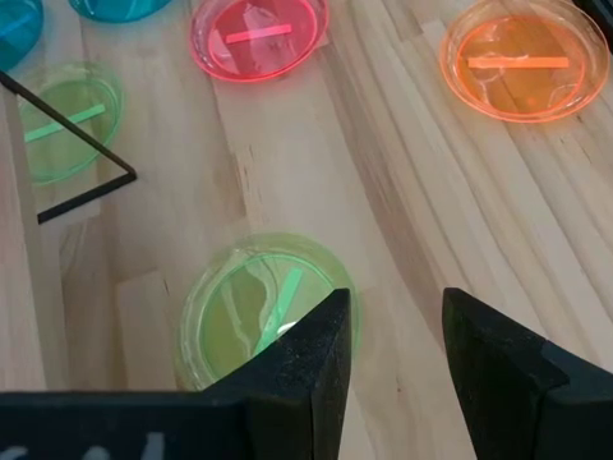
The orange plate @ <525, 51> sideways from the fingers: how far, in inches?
Roughly 6.1 in to the right for the orange plate @ <525, 51>.
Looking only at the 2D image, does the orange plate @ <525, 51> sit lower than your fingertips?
No.
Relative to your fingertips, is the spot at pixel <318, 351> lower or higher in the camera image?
The spot at pixel <318, 351> is lower in the camera image.
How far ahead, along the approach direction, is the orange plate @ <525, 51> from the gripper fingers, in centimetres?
Roughly 36.2 cm.
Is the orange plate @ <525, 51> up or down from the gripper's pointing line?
To aim directly at the orange plate @ <525, 51>, the end effector must shift, in its own frame, up.
